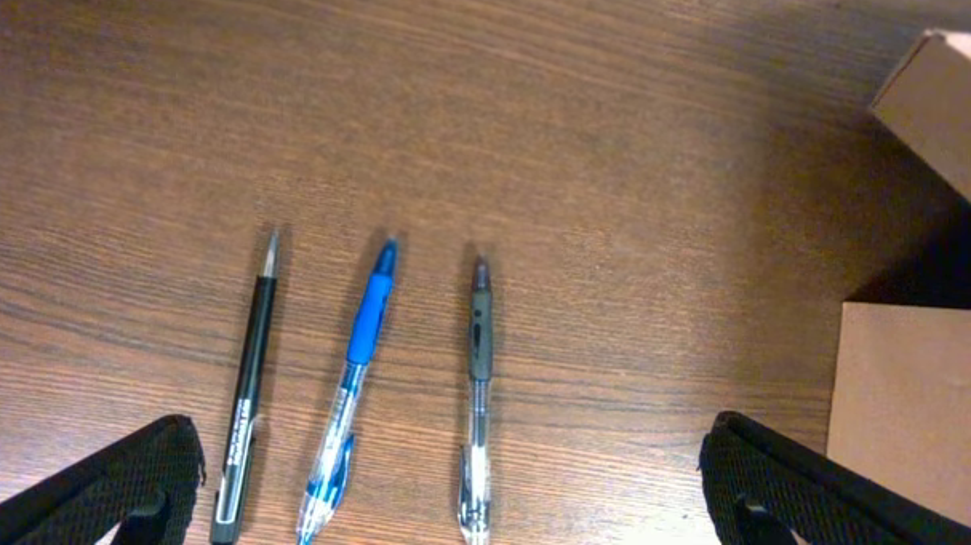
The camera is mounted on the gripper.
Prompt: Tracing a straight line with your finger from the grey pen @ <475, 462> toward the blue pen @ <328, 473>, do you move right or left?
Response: left

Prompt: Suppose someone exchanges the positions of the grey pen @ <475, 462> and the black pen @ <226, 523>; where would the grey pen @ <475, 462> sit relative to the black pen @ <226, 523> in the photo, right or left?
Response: left

